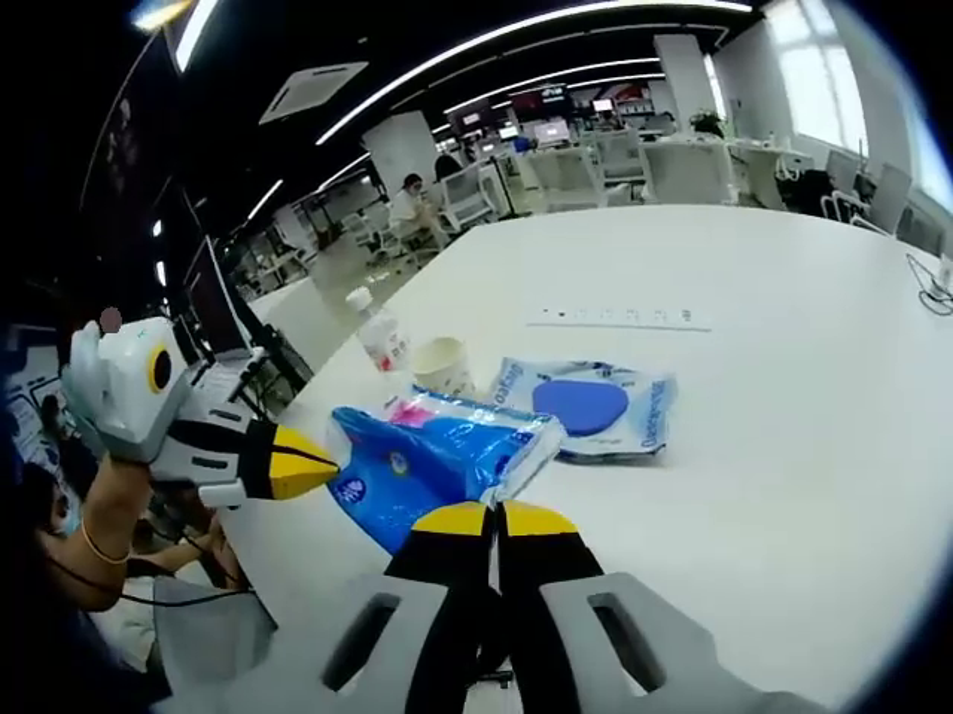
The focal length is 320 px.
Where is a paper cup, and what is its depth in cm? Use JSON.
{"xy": [438, 378], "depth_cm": 36.0}
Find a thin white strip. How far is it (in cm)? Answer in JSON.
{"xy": [279, 182], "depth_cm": 401.0}
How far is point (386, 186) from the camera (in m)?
4.83
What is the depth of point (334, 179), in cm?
454.9
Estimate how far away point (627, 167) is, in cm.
224.4
